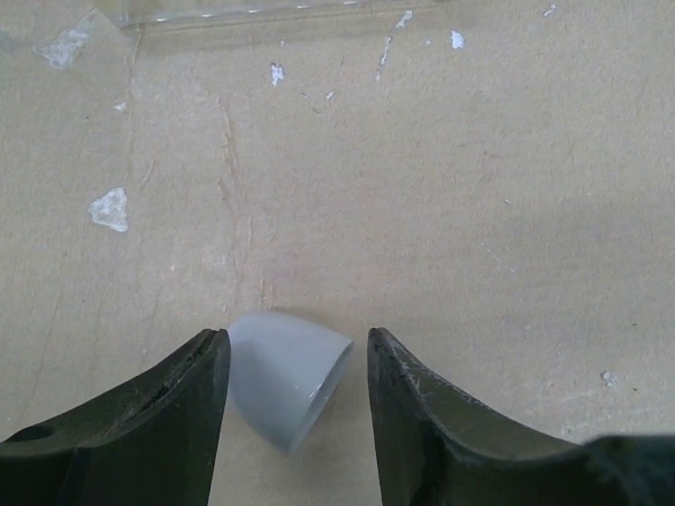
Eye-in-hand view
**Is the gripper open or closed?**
It's open

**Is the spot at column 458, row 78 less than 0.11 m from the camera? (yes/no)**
No.

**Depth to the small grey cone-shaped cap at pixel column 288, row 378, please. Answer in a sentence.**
The depth of the small grey cone-shaped cap at pixel column 288, row 378 is 0.159 m.

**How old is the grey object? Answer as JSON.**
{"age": null, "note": "can't tell from the photo"}

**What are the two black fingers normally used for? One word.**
Grasping

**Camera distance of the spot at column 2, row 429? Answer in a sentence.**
In this image, the depth of the spot at column 2, row 429 is roughly 0.192 m.

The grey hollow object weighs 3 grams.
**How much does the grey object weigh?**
3 grams

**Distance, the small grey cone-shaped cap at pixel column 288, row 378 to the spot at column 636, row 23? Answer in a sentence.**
The direct distance between the small grey cone-shaped cap at pixel column 288, row 378 and the spot at column 636, row 23 works out to 0.185 m.

